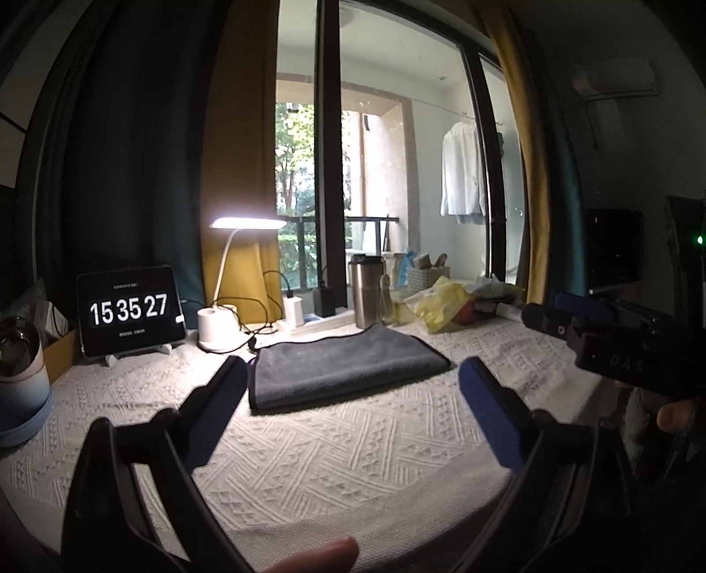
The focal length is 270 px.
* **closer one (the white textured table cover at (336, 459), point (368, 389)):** The white textured table cover at (336, 459)
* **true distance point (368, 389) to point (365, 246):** 254cm
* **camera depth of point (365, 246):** 282cm
